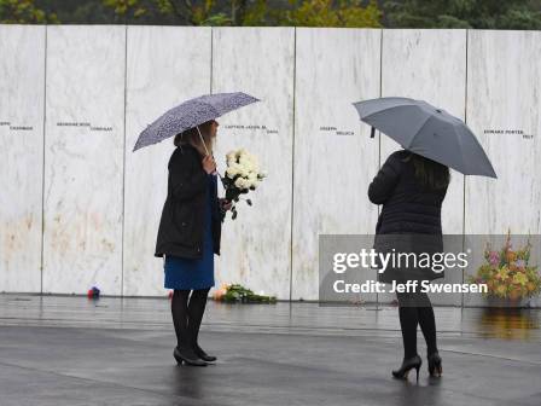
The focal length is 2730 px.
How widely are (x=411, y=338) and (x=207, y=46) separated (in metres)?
13.2

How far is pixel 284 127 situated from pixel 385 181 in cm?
1280

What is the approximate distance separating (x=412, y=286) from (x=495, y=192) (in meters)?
12.9

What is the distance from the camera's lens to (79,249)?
3122cm

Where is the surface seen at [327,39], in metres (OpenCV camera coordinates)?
(0.65, -1.85, 30.97)

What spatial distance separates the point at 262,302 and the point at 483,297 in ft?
8.14

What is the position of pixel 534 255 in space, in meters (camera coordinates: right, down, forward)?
(2.96, 0.59, 30.66)

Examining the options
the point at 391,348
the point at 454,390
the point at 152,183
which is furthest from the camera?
the point at 152,183

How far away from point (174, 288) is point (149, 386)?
1943mm

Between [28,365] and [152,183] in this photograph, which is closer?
[28,365]

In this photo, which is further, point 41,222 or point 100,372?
point 41,222

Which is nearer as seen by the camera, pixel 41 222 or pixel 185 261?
pixel 185 261

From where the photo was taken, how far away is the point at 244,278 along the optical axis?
31.0m

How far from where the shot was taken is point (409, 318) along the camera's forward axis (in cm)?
1812

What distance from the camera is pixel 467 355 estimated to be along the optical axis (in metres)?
21.0

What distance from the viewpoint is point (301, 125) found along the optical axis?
101 ft

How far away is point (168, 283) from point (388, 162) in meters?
1.85

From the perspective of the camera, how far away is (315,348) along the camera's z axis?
2157 centimetres

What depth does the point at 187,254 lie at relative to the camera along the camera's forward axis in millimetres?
18794

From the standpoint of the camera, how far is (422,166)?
1816 cm

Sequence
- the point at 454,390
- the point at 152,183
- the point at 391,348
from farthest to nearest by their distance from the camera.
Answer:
the point at 152,183 → the point at 391,348 → the point at 454,390

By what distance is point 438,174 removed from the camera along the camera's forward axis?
1827cm

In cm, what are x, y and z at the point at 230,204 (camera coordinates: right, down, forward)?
(-29, 1, 1939)
